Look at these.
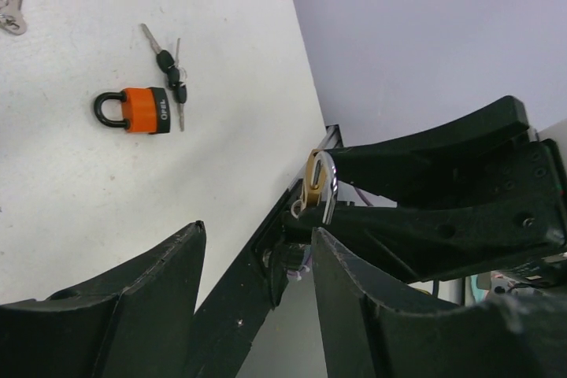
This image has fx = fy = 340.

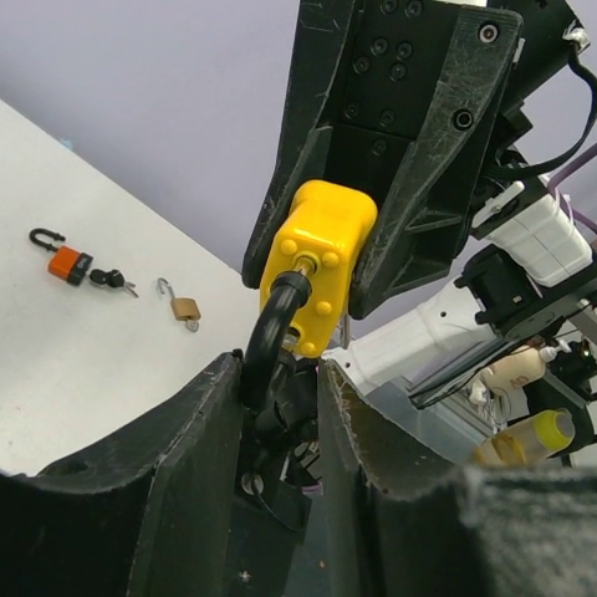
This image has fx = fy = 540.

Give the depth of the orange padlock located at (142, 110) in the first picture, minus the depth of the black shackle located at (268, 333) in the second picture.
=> 19.1 centimeters
